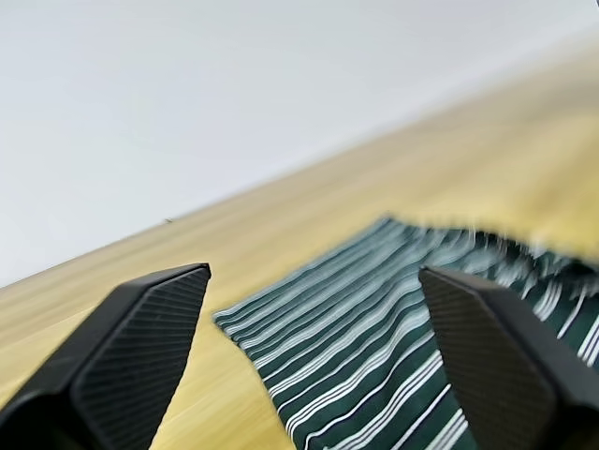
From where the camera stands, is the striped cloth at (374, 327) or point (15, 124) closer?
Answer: The striped cloth at (374, 327).
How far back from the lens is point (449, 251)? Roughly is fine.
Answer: Around 35 centimetres.
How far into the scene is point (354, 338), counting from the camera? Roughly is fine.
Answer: Around 26 centimetres.
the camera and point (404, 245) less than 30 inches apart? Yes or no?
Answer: Yes.
